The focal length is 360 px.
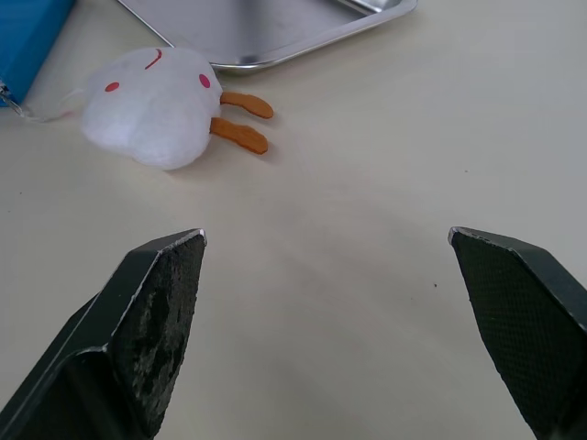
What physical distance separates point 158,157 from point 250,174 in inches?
2.01

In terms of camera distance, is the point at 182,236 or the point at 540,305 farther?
the point at 182,236

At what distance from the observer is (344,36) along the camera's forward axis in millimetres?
255

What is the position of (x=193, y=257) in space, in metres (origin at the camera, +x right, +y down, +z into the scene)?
(-0.026, 0.010, 0.094)

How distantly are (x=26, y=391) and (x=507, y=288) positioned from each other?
88mm

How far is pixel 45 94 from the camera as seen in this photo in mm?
242

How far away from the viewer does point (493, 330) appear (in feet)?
0.27

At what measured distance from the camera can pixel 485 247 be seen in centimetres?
8.4

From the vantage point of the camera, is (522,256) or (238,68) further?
(238,68)

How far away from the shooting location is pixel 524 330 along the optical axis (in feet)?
0.23

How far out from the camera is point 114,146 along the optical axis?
0.18 metres

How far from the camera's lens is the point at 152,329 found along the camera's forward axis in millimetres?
66

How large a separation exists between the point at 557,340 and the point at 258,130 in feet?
0.62

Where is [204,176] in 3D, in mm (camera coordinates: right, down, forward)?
(-51, -24, 205)

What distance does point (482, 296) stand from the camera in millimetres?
86

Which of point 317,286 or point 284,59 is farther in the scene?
point 284,59

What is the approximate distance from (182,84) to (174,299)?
140 mm

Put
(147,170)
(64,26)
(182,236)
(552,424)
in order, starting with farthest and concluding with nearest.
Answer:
(64,26) > (147,170) > (182,236) > (552,424)

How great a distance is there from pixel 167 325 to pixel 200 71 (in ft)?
0.53

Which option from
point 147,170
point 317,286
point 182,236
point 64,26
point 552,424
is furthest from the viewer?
point 64,26

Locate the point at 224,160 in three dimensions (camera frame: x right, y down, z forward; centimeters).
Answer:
(-4.0, -3.4, 21.0)

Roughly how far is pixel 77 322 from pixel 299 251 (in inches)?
4.68

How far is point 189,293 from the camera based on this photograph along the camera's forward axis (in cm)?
8.8
